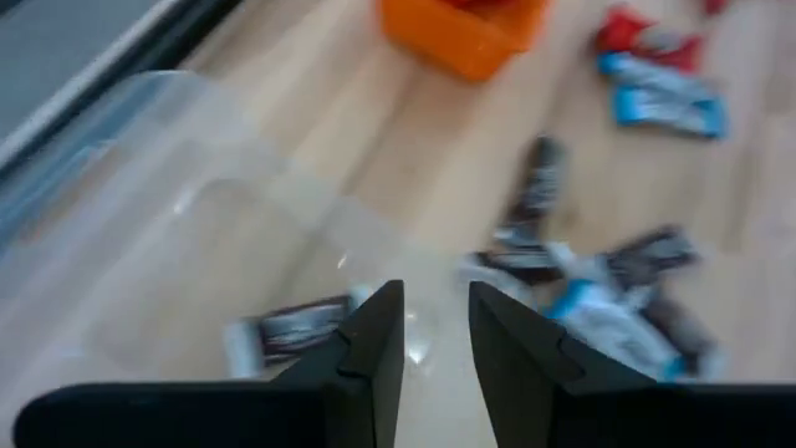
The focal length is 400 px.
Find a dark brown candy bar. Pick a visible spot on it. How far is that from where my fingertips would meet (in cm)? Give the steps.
Where the fingertips would meet: pixel (438, 298), depth ≈ 11.0 cm
Dark brown candy bar: pixel (659, 253), depth ≈ 27.6 cm
Ahead = object depth - fingertip depth = 27.6 - 11.0 = 16.6 cm
Right of the fingertips ≈ 16.8 cm
Down from the fingertips ≈ -0.2 cm
Straight-line distance = sqrt(ahead^2 + right^2 + down^2) = sqrt(16.6^2 + 16.8^2 + (-0.2)^2) = 23.6 cm
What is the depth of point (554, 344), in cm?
7.0
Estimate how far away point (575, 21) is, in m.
0.341
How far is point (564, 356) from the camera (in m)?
0.065
